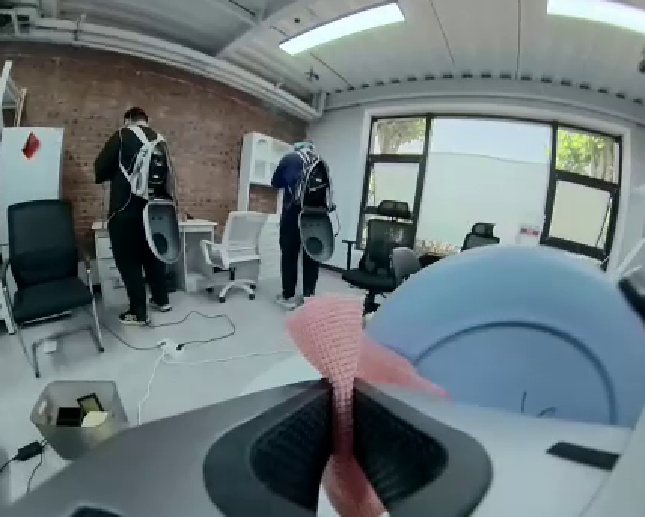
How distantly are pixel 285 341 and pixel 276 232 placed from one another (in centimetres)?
161.6

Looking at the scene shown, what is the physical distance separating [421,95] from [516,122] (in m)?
1.262

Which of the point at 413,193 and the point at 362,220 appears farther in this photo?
the point at 362,220

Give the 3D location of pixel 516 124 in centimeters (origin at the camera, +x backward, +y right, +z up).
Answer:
(-203.4, 236.4, 169.7)

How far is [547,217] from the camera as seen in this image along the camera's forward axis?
1.984m

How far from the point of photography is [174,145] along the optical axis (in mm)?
2202

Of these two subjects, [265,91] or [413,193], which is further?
[413,193]

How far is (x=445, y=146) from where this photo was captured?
8.708 feet

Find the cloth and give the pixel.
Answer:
(342, 418)

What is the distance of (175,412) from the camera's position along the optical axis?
86.0 cm

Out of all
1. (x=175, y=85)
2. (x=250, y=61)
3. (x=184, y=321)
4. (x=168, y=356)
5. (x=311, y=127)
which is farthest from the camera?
(x=311, y=127)

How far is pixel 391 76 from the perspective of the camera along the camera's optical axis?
243.6 cm

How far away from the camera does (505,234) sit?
7.648 ft

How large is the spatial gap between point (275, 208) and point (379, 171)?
5.532 ft

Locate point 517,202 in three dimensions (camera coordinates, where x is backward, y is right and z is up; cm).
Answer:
(-219.5, 236.3, 70.2)

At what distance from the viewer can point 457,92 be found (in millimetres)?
2136

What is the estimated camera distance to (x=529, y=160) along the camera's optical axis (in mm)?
2020

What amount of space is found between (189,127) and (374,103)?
2.490 meters
